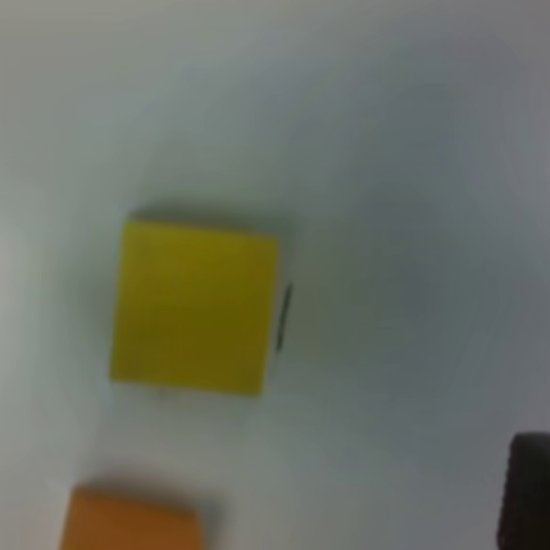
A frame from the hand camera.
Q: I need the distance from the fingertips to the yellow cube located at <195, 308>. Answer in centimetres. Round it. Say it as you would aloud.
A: eight centimetres
